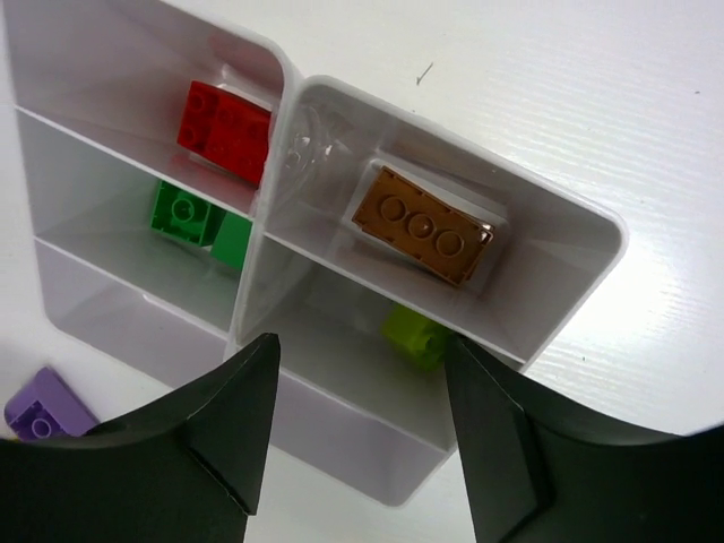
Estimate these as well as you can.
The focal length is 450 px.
camera distance the containers at [339, 436] minus point [482, 336] (centimeters): 9
far object point [421, 370] vs point [476, 509]: point [421, 370]
distance from camera to point [300, 215] (centimeters): 17
point [310, 49]–the containers at [339, 436] distance (centimeters): 21
depth of point [603, 205] (centimeters): 23
closest between point [509, 275] and point [310, 49]: point [509, 275]
range point [509, 275] to point [603, 205] (centimeters): 7
